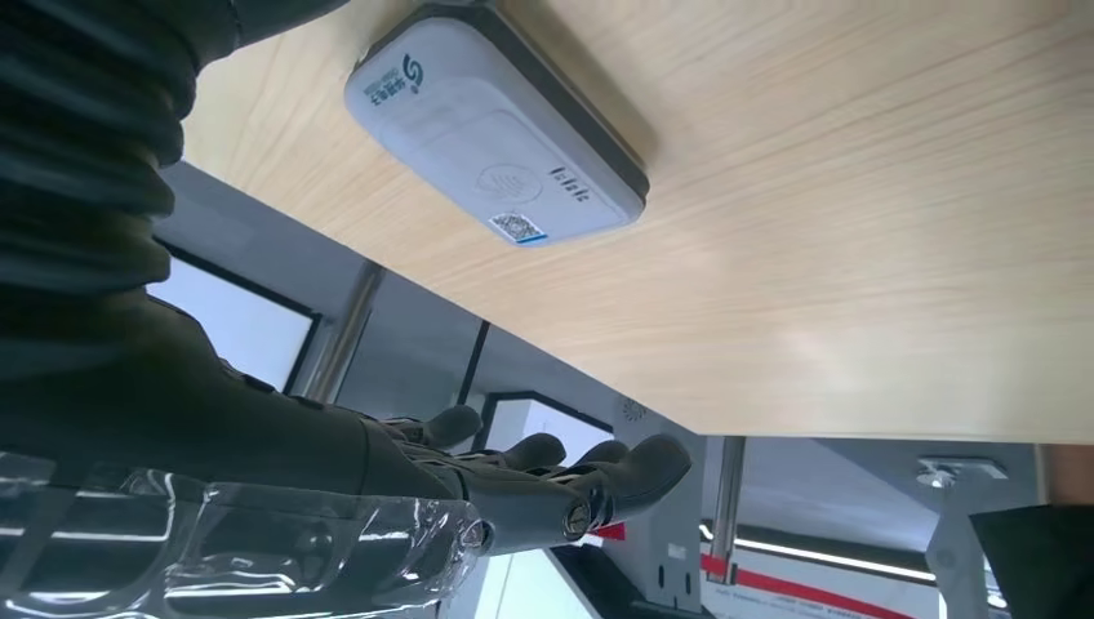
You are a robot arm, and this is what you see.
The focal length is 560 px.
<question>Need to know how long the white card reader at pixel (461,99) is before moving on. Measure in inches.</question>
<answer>Approx. 4.8in.</answer>
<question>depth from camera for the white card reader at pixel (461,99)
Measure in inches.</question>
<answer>Approx. 8.4in.</answer>
